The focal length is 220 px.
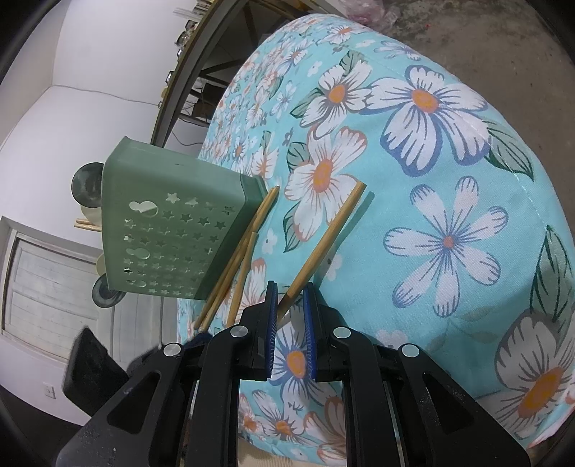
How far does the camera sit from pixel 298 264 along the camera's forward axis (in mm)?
129

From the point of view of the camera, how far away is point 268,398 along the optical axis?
127mm

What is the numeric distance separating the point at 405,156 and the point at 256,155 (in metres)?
0.172

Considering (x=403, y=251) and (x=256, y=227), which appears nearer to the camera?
(x=403, y=251)

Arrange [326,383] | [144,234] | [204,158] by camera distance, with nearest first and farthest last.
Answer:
1. [326,383]
2. [144,234]
3. [204,158]

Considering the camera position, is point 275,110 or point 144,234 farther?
point 275,110

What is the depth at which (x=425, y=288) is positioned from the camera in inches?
2.74

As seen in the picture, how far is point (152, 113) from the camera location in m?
1.712

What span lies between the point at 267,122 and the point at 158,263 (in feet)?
0.619

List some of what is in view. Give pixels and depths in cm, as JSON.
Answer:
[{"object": "green star-punched utensil basket", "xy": [172, 230], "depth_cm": 17.2}]

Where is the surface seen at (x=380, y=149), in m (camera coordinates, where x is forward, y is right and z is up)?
(0.094, 0.041, 0.041)

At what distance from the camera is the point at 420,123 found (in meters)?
0.077

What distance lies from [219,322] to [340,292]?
167 mm

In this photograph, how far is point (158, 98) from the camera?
168.1cm

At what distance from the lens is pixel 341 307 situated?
0.098 meters

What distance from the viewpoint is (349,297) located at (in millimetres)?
96

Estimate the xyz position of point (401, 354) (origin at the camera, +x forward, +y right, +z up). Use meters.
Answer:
(0.063, 0.038, -0.042)

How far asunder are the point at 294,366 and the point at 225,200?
13.2 cm
